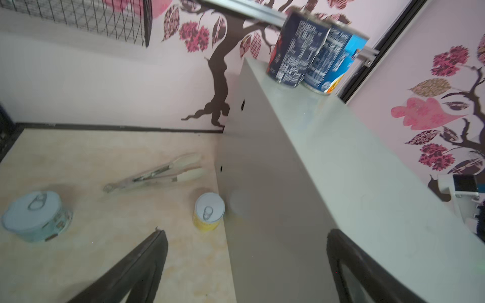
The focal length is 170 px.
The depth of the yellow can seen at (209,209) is 423 mm.
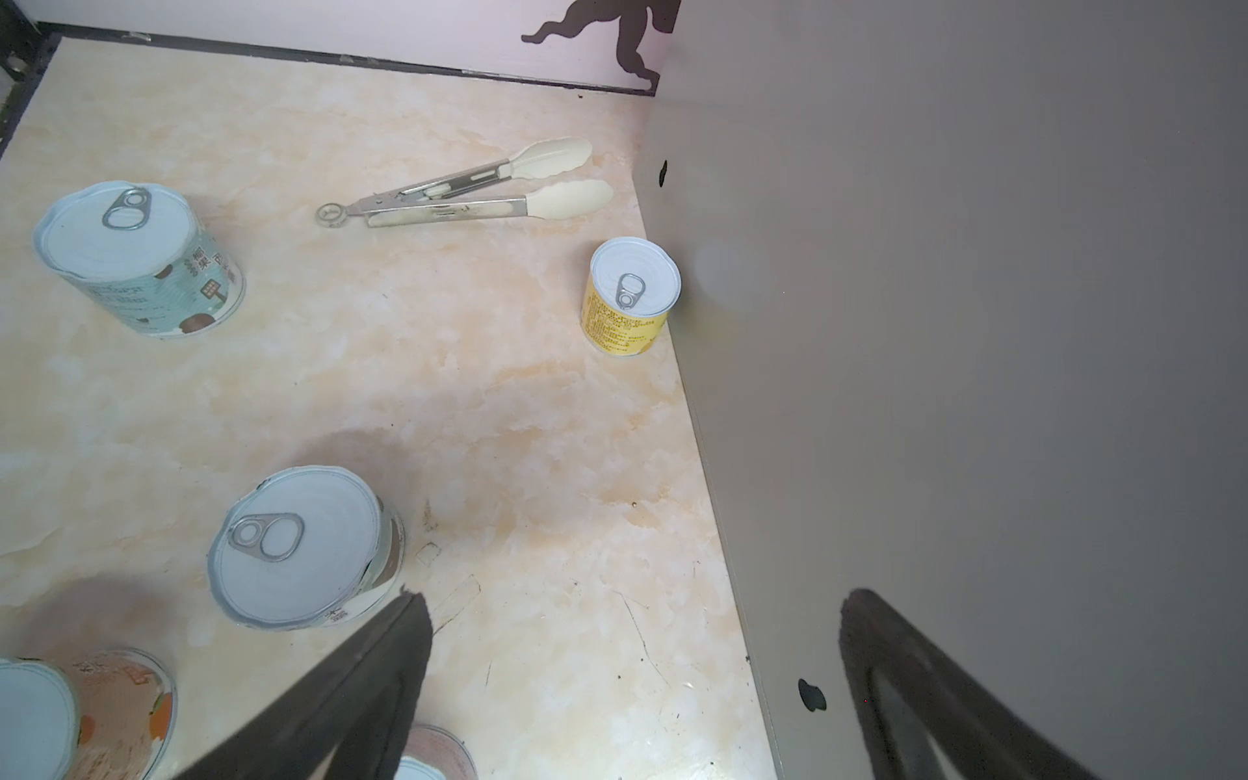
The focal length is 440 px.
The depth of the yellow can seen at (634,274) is 350 mm.
